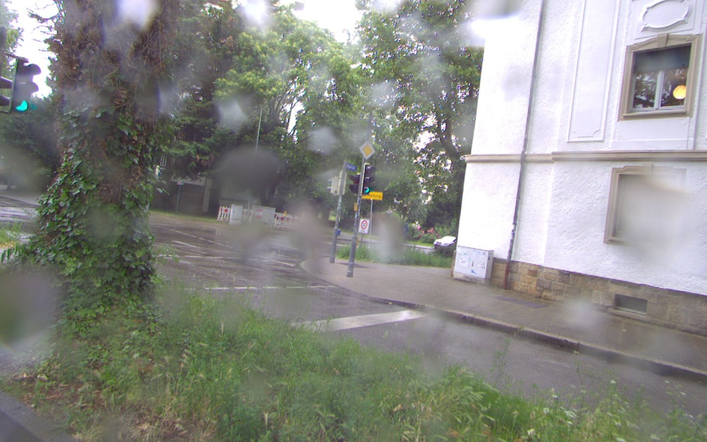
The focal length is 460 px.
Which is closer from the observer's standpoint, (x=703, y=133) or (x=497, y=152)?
(x=703, y=133)

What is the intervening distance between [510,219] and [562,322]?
15.7ft

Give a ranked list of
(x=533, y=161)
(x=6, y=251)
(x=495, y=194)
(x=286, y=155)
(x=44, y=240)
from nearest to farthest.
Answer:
(x=6, y=251) < (x=44, y=240) < (x=533, y=161) < (x=495, y=194) < (x=286, y=155)

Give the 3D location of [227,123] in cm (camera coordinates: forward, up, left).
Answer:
(3324, 678, 916)

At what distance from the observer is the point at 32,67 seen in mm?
6944

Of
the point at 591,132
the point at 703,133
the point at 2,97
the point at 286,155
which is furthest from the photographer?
the point at 286,155

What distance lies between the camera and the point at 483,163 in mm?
14483

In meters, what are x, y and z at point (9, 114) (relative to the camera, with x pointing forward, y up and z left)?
(7.03, 1.57, 5.25)

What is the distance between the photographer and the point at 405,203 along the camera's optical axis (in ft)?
232

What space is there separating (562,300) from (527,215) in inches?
101

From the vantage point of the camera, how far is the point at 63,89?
33.1 meters

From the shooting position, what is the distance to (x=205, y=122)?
3296 cm

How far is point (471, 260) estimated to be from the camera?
14.0 metres

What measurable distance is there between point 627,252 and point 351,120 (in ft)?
90.5

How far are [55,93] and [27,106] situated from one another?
1288 inches

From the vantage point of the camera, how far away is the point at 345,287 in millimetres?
11331

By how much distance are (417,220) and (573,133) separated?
51.1 meters

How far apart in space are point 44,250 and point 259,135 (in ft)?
78.6

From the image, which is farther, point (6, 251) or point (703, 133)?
point (703, 133)

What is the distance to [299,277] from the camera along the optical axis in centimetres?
1171

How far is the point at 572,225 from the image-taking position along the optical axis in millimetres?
12073

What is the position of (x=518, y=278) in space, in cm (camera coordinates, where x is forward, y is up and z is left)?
(1323, -160, -478)

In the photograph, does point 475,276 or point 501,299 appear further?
point 475,276
